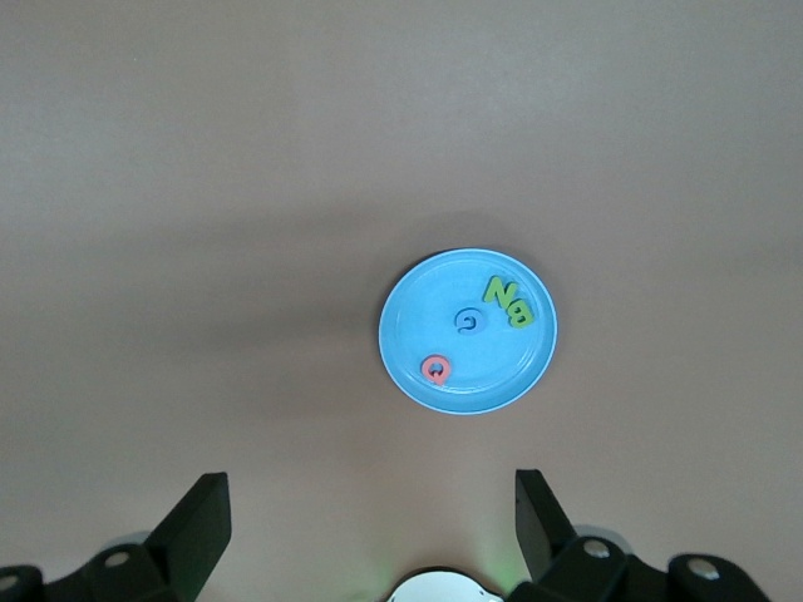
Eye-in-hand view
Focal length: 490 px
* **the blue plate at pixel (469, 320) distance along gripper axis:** 39 centimetres
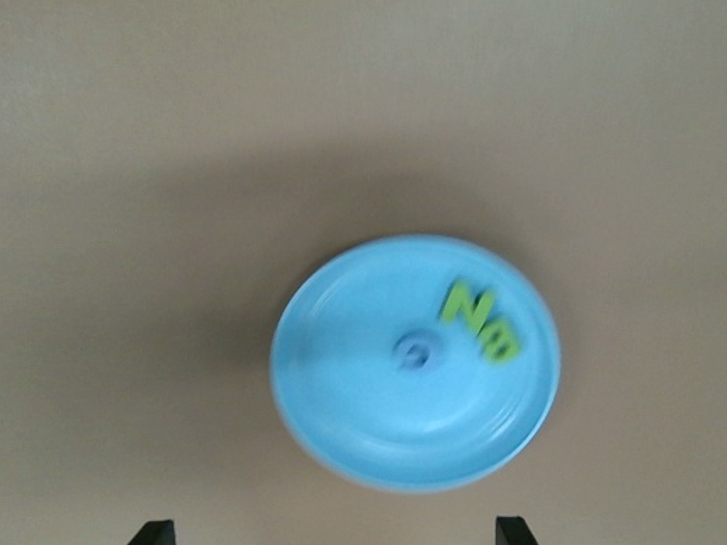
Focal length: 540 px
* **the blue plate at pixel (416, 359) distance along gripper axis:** 23 centimetres
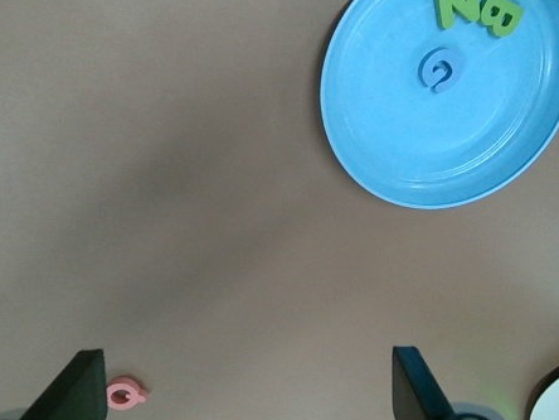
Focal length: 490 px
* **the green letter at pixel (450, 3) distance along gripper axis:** 20 centimetres
